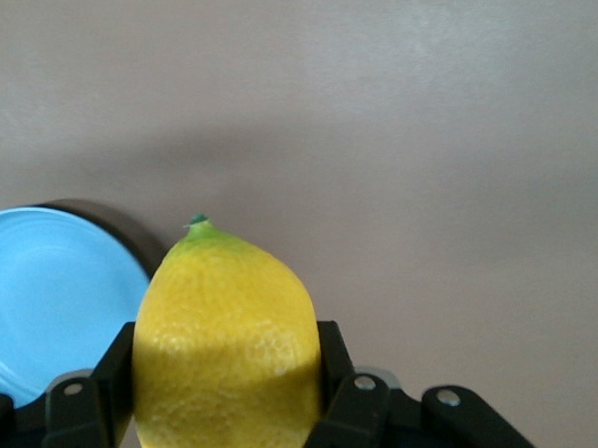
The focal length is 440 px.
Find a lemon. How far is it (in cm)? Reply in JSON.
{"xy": [226, 357], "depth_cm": 11.3}
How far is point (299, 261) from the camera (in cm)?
35.4
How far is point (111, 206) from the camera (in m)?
0.361
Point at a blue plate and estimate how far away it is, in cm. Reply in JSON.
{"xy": [34, 289], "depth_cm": 37.2}
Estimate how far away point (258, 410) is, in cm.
11.2
